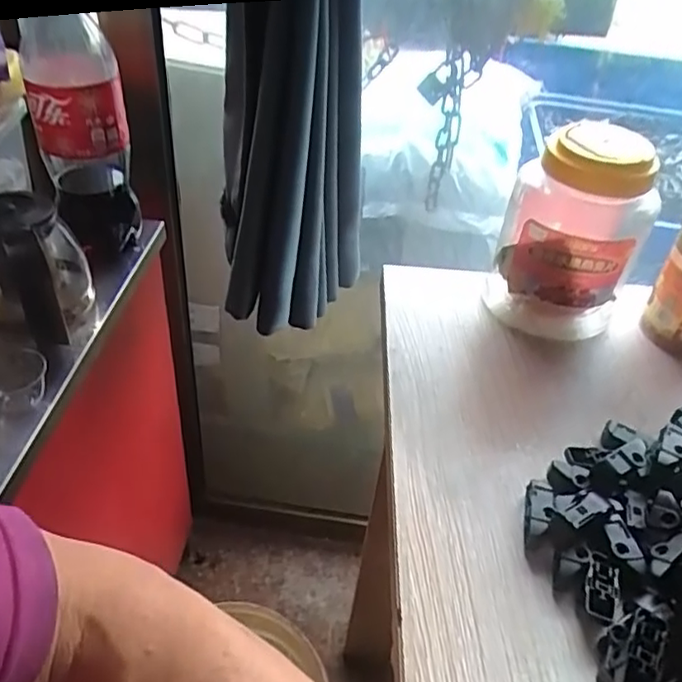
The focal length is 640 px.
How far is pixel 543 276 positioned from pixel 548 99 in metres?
1.158

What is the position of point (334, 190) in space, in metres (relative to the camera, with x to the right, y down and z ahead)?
(-0.007, -0.175, 0.742)

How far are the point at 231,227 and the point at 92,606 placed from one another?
0.428 meters

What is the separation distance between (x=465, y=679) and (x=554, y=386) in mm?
265

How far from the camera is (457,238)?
112.0 centimetres

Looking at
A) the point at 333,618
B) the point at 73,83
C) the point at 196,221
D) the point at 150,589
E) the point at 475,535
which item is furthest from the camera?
the point at 333,618

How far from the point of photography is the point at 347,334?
130.6cm

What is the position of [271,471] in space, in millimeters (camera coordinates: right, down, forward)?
(-158, 295, 1446)

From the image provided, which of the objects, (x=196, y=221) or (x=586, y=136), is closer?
(x=586, y=136)

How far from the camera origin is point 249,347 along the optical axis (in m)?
1.250

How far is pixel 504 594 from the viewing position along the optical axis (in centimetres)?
38.3

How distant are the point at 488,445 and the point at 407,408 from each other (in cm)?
6.7

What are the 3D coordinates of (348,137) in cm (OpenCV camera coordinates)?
(0.8, -23.1, 72.4)

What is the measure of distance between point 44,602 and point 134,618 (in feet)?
0.126

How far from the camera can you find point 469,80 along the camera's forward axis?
94.0cm

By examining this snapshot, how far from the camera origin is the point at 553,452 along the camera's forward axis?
18.60 inches

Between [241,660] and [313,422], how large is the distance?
111.2 centimetres

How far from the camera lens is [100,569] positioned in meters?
0.303

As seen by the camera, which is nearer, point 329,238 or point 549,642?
point 549,642

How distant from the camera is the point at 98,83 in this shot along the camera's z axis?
0.542 m

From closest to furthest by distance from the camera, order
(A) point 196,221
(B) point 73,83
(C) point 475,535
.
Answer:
(C) point 475,535 → (B) point 73,83 → (A) point 196,221

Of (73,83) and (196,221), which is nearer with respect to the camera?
(73,83)

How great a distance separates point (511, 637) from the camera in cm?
36.3
